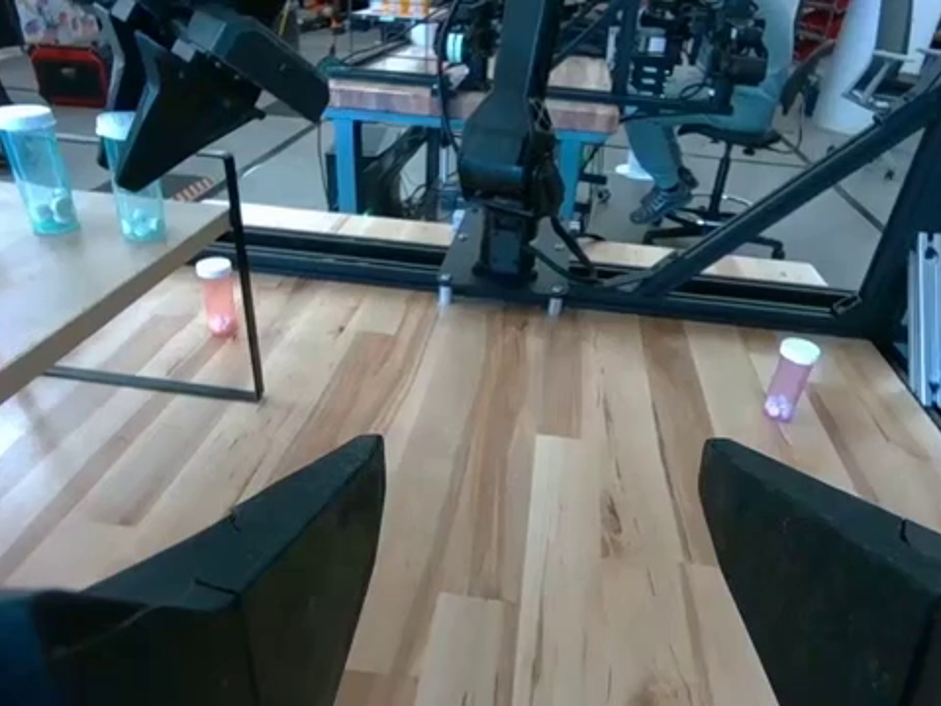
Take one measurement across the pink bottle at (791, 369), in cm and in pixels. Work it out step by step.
Actual size ≈ 6.4 cm
Opposite edges: (771, 416), (804, 340)
Size in pixels = √((804 - 771)² + (416 - 340)²) = 83 px
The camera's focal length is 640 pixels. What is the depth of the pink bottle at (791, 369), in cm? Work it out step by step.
Depth = focal length × actual size / size in pixels = 640 × 6.4 / 83 = 49.3 cm
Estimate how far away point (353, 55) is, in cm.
183.4
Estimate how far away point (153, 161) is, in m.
0.307
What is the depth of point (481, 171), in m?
0.549
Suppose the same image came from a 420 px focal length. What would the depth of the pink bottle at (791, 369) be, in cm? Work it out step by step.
Depth = focal length × actual size / size in pixels = 420 × 6.4 / 83 = 32.4 cm
